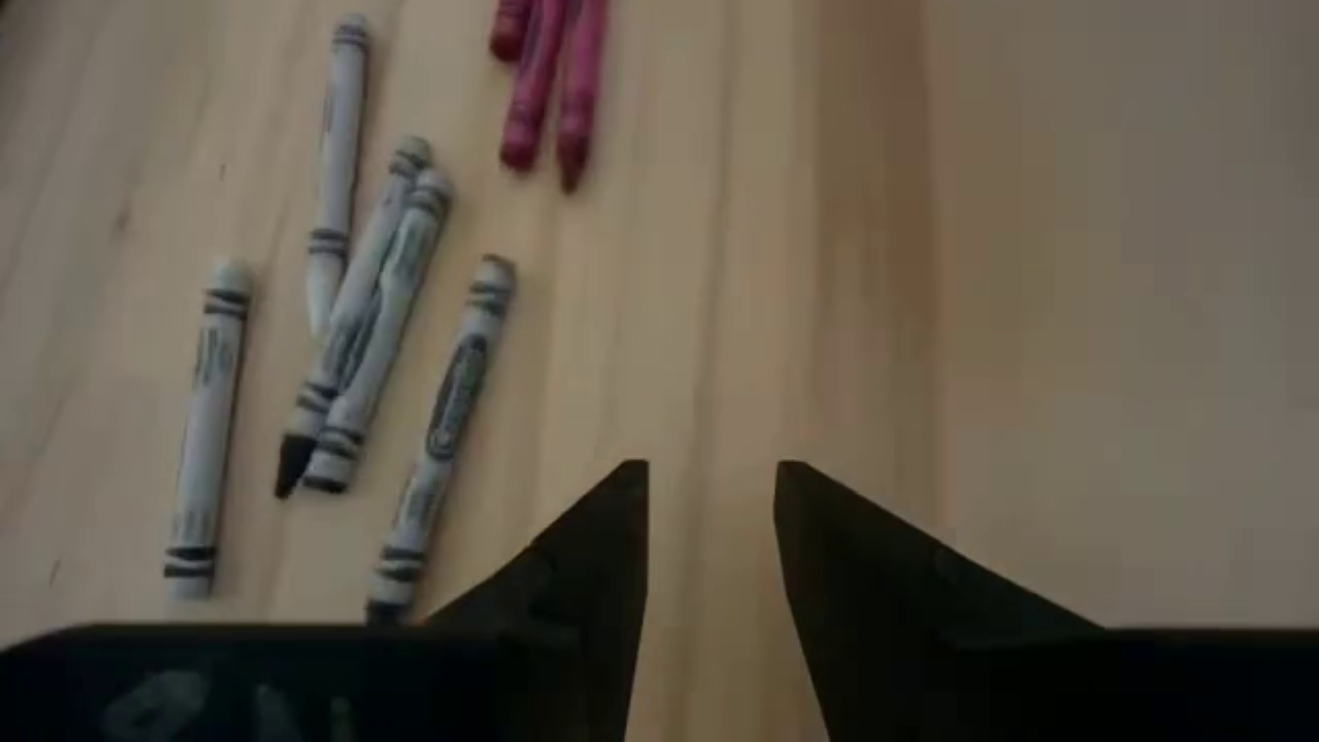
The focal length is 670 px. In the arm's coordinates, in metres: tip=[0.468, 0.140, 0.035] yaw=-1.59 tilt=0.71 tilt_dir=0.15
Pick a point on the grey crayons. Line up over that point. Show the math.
Grey crayons: pixel (339, 328)
Going straight down, the gripper lands at: (736, 520)
Gap right in the image ≈ -0.087 m
Gap up in the image ≈ 0.043 m
Image right, in the arm's axes = (cos(yaw), sin(yaw)) = (cos(-1.59), sin(-1.59)) = (-0.019, -1.000)
Image up, in the arm's axes = (-sin(yaw), cos(yaw)) = (1.000, -0.019)
Move = gap right * image right + gap up * image up = -0.087 * (-0.019, -1.000) + 0.043 * (1.000, -0.019) = (0.045, 0.086) m
Goal = tip + move = (0.468, 0.140) + (0.045, 0.086) = (0.513, 0.226) m
Length of the move = sqrt(0.045^2 + 0.086^2) = 0.097 m
Already lined up (within 0.02 m)? 0.097 >= 0.02, so no
